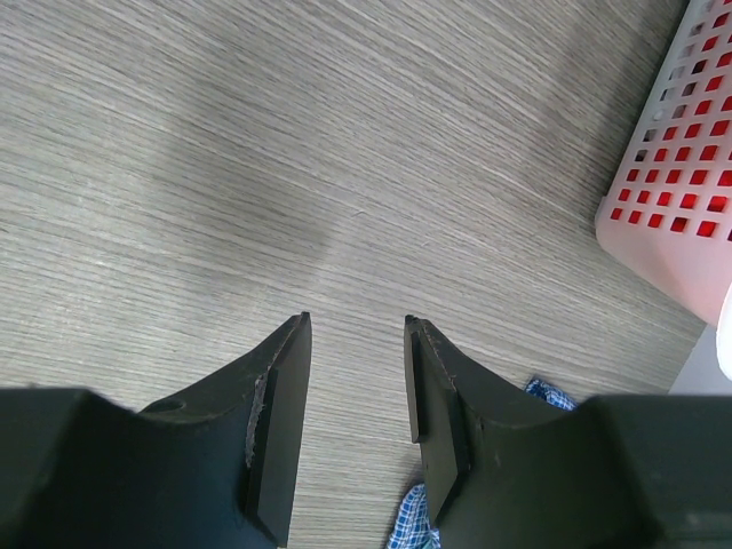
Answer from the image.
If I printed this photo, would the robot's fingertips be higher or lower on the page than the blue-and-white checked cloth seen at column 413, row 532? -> Higher.
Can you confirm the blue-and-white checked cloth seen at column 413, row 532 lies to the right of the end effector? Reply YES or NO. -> YES.
